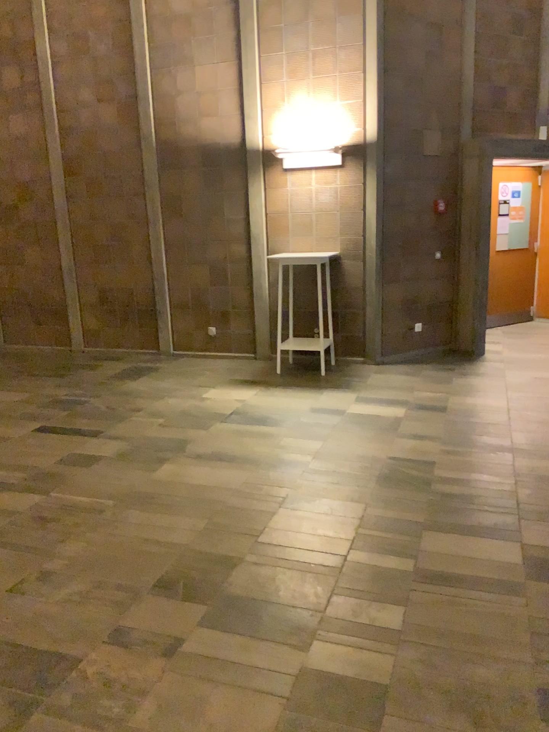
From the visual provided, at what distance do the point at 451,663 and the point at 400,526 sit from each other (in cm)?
96

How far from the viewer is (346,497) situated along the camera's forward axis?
11.1 feet

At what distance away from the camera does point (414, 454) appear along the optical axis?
3.94 meters

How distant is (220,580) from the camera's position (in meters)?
2.62

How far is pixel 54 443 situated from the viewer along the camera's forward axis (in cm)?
435

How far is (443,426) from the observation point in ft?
14.6

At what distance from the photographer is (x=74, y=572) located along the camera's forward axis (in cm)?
272

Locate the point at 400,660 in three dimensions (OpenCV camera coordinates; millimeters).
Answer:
(444, 1058, 2123)

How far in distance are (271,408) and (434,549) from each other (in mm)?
2339

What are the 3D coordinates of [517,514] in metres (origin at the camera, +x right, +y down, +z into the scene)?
(1.25, 0.80, 3.11)

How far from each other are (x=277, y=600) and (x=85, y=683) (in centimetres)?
78

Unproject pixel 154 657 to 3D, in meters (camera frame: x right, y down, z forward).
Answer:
(-0.42, 1.07, 2.16)

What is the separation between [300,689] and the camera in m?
2.01

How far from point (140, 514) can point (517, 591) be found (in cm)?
187

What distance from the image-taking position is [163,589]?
2566 millimetres

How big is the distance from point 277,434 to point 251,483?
0.83 m

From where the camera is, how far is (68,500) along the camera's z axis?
3.44m
